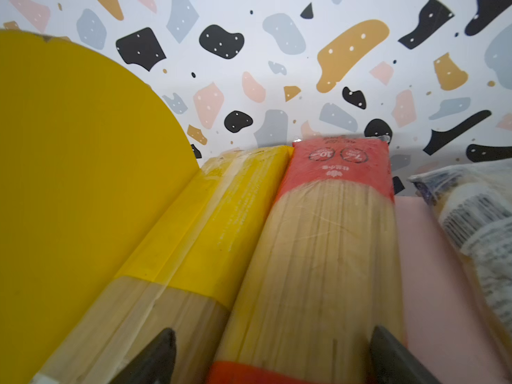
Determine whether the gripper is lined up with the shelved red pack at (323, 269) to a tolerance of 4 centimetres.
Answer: Yep.
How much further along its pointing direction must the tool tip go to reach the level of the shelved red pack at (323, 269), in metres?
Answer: 0.026 metres.
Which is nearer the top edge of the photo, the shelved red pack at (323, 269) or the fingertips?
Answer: The shelved red pack at (323, 269).
